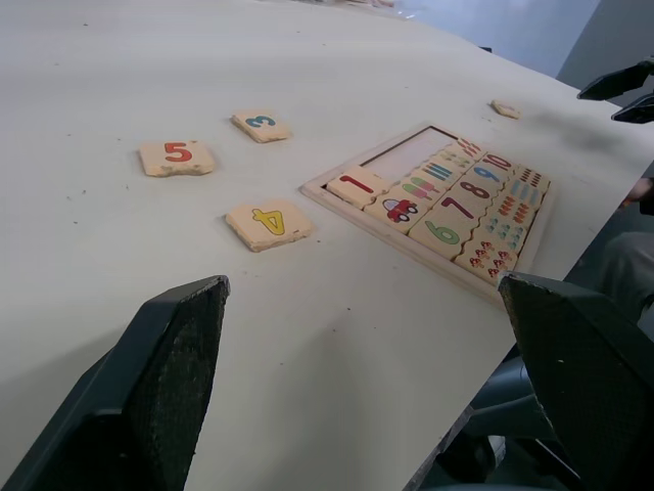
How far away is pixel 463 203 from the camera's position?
0.261 m

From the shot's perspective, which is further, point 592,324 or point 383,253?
point 383,253

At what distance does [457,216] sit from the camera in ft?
0.806

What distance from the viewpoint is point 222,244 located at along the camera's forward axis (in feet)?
0.592

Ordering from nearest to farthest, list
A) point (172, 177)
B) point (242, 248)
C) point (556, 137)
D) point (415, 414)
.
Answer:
point (415, 414) → point (242, 248) → point (172, 177) → point (556, 137)

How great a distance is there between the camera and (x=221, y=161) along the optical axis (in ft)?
0.778

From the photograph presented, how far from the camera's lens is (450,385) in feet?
0.503

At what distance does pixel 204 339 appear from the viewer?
0.280 feet

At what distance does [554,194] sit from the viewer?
0.320m

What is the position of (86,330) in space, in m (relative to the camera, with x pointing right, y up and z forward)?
(-0.079, -0.028, 0.132)

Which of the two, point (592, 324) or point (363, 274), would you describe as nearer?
point (592, 324)

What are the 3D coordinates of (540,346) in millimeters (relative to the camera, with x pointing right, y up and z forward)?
(45, -21, 84)

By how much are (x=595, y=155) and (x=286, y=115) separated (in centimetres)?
34.7

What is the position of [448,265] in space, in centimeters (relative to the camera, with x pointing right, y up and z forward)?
(6.3, -1.1, 20.9)

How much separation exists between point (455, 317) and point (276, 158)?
0.477 feet

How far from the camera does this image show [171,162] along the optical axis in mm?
215

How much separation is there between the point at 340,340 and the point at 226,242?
0.068 meters

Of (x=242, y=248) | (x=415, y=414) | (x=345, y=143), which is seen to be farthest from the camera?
(x=345, y=143)

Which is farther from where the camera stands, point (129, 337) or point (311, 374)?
point (311, 374)

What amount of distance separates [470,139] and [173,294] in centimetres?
35.5

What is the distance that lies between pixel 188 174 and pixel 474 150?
24.2cm

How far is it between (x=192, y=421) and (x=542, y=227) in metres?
0.261

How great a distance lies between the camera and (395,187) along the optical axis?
10.04 inches
